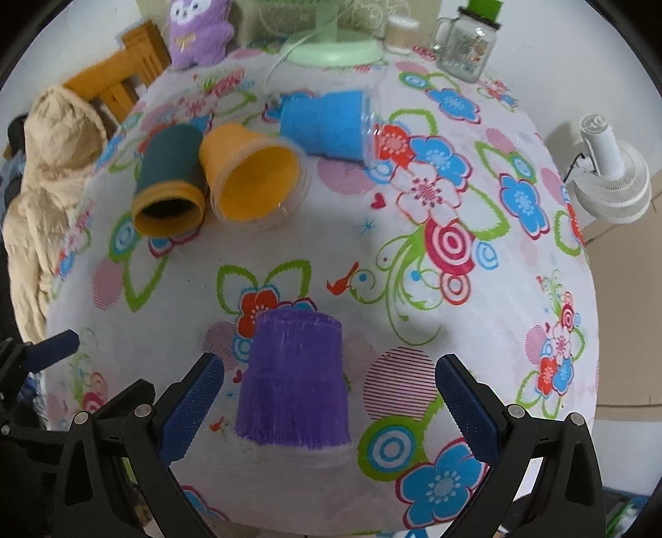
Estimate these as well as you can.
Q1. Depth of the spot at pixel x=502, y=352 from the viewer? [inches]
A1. 6.9 inches

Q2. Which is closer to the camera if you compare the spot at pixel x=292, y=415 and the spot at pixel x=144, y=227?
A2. the spot at pixel x=292, y=415

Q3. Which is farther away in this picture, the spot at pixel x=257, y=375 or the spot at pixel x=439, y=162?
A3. the spot at pixel x=439, y=162

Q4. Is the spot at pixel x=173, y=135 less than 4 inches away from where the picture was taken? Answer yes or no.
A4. no

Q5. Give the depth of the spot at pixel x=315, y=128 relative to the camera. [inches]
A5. 7.0 inches

